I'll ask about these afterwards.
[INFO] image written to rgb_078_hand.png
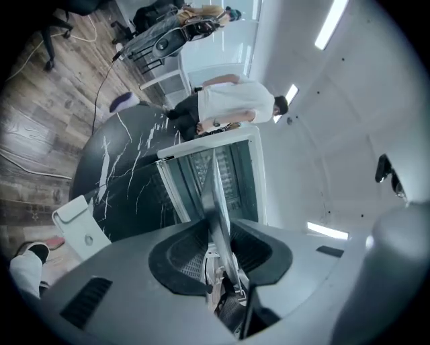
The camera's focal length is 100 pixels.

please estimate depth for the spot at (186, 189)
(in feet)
1.0 ft

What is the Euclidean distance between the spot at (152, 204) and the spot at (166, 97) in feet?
10.5 ft

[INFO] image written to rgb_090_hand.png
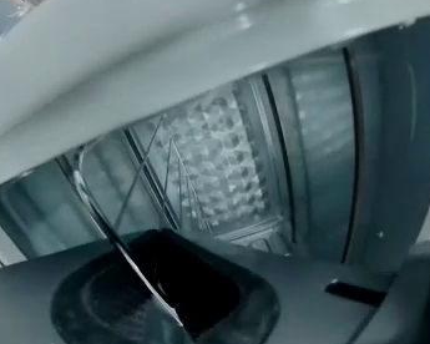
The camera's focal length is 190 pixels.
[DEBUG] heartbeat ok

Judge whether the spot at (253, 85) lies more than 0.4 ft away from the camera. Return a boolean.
true

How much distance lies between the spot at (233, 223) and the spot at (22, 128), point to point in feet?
1.2 ft

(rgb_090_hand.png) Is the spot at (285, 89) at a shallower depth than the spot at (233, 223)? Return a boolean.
true

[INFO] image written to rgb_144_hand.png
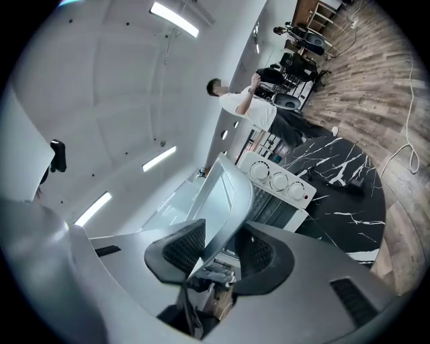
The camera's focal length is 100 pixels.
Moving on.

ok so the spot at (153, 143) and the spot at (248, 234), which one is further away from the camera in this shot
the spot at (153, 143)

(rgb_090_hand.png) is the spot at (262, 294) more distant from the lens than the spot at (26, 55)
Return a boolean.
true

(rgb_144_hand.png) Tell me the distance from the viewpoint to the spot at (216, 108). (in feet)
9.2 ft

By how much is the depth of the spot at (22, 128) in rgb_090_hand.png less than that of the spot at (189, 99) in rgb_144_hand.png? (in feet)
9.3 ft

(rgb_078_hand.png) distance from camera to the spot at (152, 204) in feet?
0.6 ft

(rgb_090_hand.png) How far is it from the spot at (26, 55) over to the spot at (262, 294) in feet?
0.3 ft

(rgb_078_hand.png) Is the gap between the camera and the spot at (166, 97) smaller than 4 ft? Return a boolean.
false

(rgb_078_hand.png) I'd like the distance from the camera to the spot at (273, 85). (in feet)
7.5 ft

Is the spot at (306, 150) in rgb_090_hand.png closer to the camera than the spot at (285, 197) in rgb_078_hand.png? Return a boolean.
true

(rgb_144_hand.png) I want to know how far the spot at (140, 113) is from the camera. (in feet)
6.9 ft

